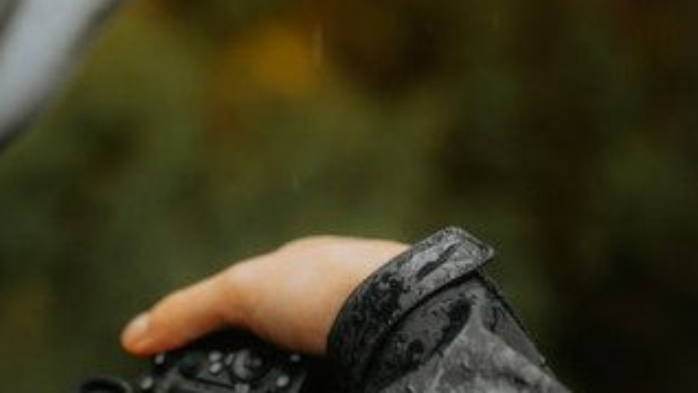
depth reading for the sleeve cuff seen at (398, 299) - 0.842 m
